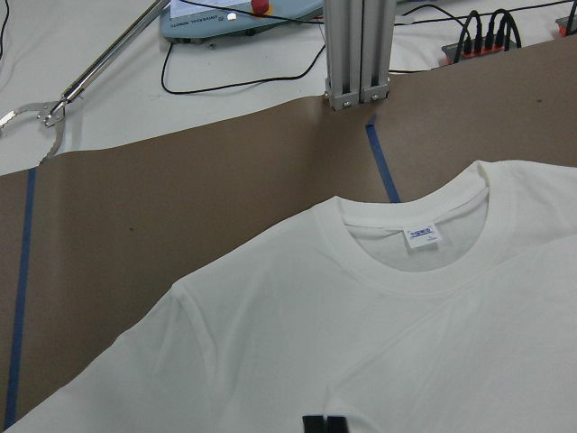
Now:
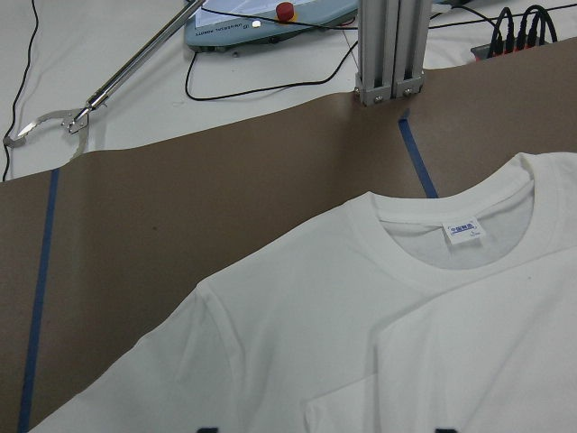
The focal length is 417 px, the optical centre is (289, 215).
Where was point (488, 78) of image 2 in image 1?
[452, 84]
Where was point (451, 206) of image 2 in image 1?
[411, 210]
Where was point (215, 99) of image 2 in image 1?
[191, 93]
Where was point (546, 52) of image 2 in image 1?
[509, 59]
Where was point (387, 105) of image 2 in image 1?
[355, 110]
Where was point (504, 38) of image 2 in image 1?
[473, 38]
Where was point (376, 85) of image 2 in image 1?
[344, 91]
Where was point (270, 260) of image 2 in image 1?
[241, 261]
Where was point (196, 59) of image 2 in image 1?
[172, 50]
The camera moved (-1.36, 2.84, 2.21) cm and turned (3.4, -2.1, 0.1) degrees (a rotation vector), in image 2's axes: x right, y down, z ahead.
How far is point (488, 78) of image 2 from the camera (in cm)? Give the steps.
Same point in image 1: (452, 84)
Lens distortion: small
Without the rotation = (452, 84) rotated by (-3.4, 2.1, -0.1) degrees = (467, 109)
Parallax in y = 109 - 78 = 31 px
Pixels from centre = 109 - 215 = -106 px
Depth = (focal length * move down - pixels from centre * move ahead) / parallax = (417 * 2.84 - (-106) * 2.21) / 31 = (1184.28 - (-234.26)) / 31 = 1418.54 / 31 = 45.8 cm
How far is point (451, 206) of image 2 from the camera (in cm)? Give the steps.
Same point in image 1: (411, 210)
Lens distortion: small
Without the rotation = (411, 210) rotated by (-3.4, 2.1, -0.1) degrees = (428, 235)
Parallax in y = 235 - 206 = 29 px
Pixels from centre = 235 - 215 = 20 px
Depth = (focal length * move down - pixels from centre * move ahead) / parallax = (417 * 2.84 - 20 * 2.21) / 29 = (1184.28 - 44.2) / 29 = 1140.08 / 29 = 39.3 cm
